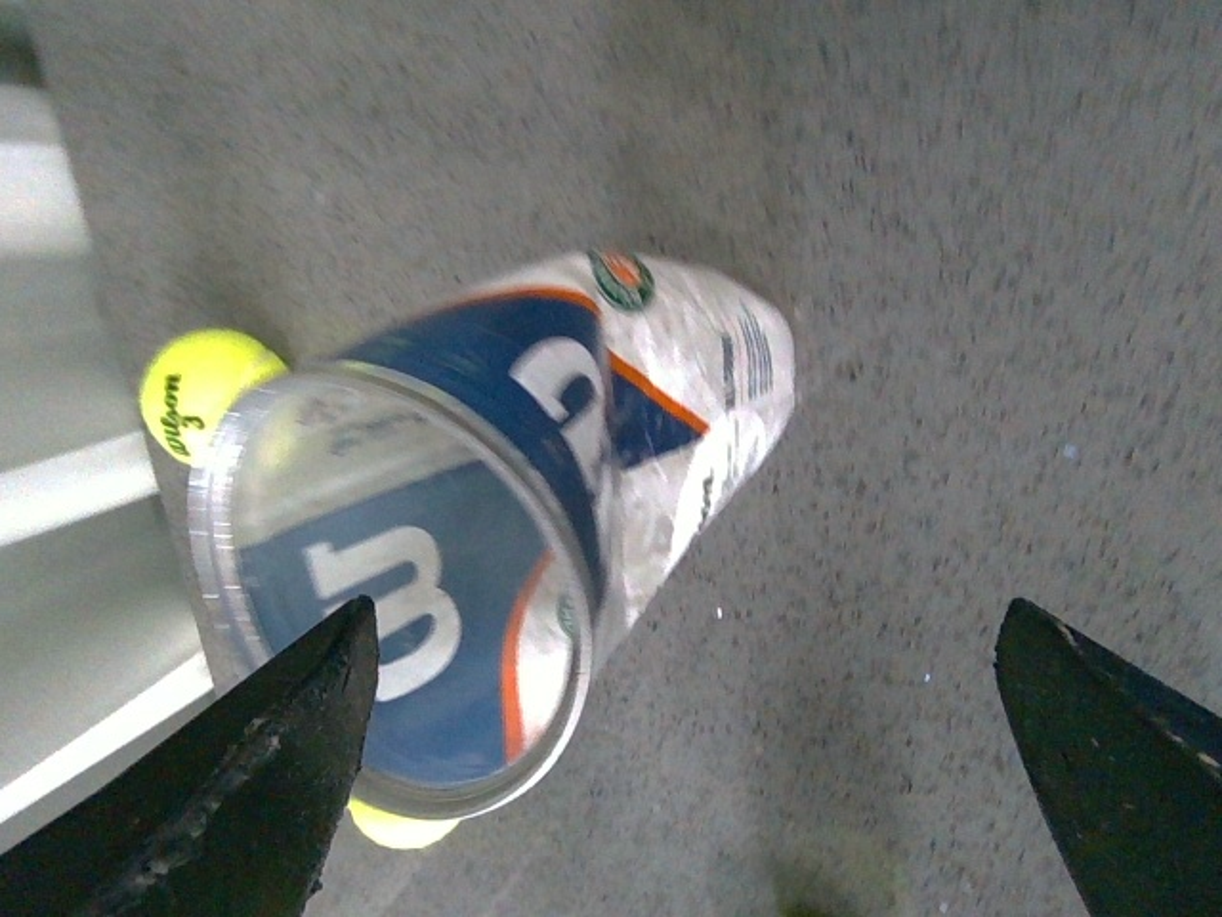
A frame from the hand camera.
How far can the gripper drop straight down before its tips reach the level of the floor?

approx. 209 mm

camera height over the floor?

approx. 294 mm

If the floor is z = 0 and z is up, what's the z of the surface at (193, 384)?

approx. 54 mm

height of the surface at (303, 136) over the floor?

approx. 0 mm

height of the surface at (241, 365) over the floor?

approx. 37 mm

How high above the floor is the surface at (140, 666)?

approx. 38 mm

